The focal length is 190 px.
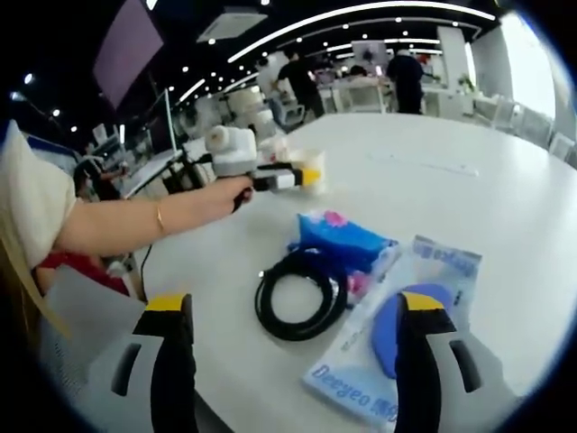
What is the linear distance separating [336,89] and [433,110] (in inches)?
69.94

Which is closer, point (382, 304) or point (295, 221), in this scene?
point (382, 304)

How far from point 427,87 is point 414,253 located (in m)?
2.991

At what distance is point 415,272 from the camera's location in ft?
0.585

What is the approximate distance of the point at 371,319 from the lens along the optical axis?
15.4cm

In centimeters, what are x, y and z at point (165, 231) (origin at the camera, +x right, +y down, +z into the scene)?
(-17.4, 2.5, 22.0)

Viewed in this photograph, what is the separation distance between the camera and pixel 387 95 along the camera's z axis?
201.2 centimetres

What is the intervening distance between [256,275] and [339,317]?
130mm

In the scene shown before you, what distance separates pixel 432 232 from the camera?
222 mm

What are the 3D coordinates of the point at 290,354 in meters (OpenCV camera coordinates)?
(-0.001, 0.146, 0.157)

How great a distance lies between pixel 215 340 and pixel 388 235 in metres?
0.268

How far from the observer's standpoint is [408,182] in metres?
0.328

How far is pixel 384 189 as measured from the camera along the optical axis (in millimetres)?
330

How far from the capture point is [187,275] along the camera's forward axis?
286 mm

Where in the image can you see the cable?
(300, 294)

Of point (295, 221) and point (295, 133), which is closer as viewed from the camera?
point (295, 221)

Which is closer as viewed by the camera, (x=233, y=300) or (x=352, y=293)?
(x=352, y=293)

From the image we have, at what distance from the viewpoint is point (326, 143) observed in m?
0.608
